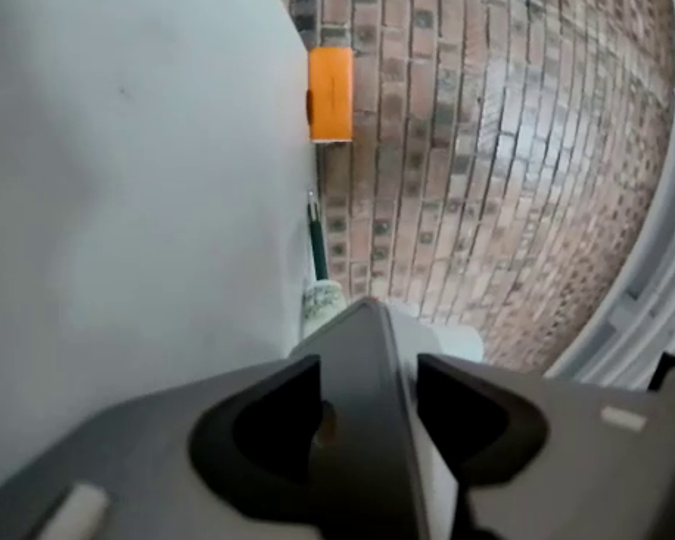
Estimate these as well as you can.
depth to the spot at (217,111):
78 millimeters
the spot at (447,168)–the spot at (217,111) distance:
519 millimeters
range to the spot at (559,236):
556 millimeters
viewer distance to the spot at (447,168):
455 millimeters
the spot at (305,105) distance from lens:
291 millimeters
